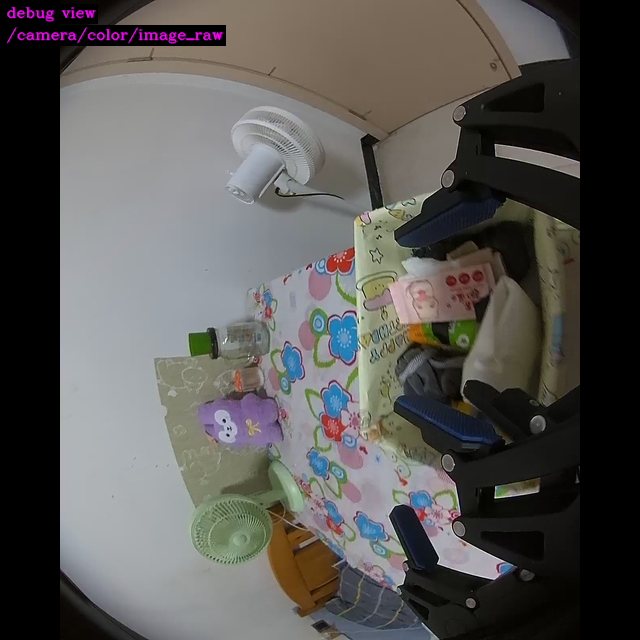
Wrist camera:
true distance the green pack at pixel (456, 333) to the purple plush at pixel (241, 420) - 52.3 cm
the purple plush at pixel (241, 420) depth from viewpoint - 52.7 cm
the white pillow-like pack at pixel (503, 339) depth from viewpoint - 12.3 cm
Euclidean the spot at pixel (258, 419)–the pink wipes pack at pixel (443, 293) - 51.3 cm
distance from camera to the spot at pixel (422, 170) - 94.3 cm
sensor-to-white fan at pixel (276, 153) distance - 51.9 cm
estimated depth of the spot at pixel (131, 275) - 46.3 cm
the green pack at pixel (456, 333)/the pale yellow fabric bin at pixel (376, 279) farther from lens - the pale yellow fabric bin
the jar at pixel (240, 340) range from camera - 51.8 cm
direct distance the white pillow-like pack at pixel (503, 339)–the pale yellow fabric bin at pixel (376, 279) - 11.4 cm
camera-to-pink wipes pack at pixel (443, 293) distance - 17.6 cm
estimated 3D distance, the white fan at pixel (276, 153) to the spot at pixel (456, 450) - 68.5 cm
